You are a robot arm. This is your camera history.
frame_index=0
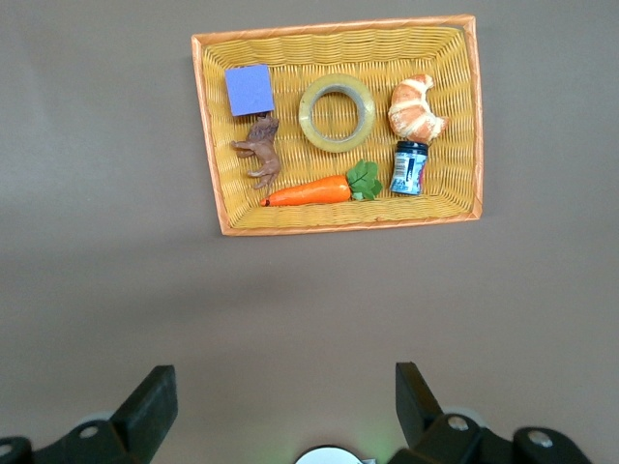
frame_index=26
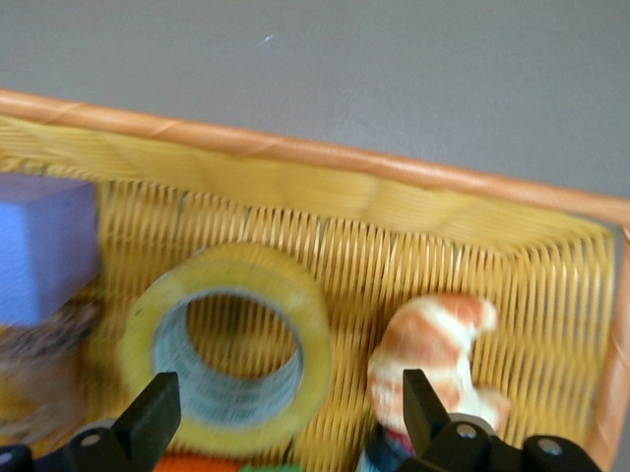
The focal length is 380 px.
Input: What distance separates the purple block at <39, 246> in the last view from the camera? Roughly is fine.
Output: Around 178 mm
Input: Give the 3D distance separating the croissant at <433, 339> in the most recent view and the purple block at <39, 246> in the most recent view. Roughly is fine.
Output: Around 202 mm
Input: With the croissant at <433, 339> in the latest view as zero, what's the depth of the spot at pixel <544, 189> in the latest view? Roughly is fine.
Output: Around -41 mm
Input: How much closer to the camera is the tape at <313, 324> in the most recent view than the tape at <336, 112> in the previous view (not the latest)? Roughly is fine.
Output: 388 mm
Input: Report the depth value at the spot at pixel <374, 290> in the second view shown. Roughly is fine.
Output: Around 236 mm
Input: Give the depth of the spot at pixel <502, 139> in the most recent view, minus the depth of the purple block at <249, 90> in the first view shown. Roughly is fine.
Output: -284 mm
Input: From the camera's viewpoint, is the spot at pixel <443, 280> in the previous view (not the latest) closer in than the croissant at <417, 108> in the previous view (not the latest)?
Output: No
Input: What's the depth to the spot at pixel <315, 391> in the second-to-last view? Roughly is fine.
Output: Around 672 mm
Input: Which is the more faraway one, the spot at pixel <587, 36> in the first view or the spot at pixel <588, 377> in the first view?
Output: The spot at pixel <588, 377> in the first view
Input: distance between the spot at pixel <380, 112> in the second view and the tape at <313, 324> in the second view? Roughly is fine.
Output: Around 129 mm
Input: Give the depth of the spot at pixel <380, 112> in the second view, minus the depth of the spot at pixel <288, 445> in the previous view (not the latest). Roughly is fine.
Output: -465 mm
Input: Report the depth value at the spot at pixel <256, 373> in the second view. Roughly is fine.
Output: Around 248 mm
